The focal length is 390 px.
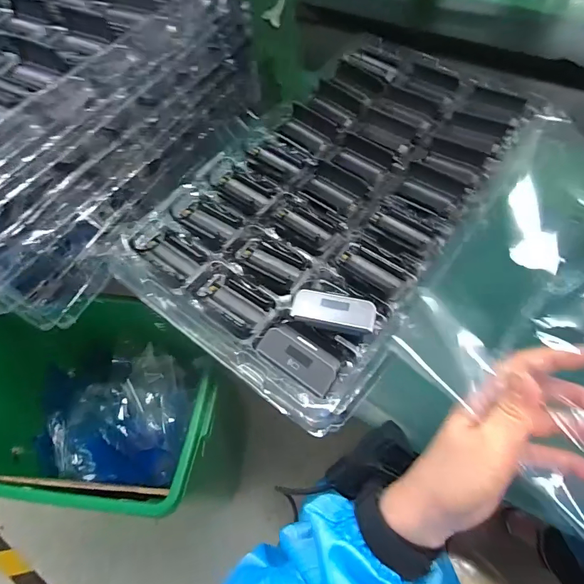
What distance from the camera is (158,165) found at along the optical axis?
0.51 metres

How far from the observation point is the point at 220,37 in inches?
19.00

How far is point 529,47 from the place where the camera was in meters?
1.02

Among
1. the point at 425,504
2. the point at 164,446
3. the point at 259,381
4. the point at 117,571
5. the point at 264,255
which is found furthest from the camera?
the point at 117,571

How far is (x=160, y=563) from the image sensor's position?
1.04 meters

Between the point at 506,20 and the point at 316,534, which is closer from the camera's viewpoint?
the point at 316,534

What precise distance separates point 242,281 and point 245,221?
0.261ft

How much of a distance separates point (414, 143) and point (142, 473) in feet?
2.58

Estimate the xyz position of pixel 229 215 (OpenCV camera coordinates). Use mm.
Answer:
(-73, -88, 451)

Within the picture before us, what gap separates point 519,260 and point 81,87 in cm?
52.0

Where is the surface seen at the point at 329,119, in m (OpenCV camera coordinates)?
(0.049, -0.226, 0.514)

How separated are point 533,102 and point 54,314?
0.68m

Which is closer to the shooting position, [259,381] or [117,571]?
[259,381]

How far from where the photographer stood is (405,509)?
0.25 m

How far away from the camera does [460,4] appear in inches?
41.66

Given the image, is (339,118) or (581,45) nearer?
(339,118)

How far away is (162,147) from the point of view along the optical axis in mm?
494

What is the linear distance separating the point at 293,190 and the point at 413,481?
33.2 cm

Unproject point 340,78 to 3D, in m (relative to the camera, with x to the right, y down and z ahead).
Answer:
(0.072, -0.317, 0.577)

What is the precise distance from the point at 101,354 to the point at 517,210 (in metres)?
0.94

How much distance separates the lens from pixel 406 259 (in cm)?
41.7

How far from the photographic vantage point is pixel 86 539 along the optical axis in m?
1.01

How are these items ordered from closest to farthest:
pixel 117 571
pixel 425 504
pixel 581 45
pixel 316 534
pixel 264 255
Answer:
pixel 425 504 → pixel 316 534 → pixel 264 255 → pixel 117 571 → pixel 581 45
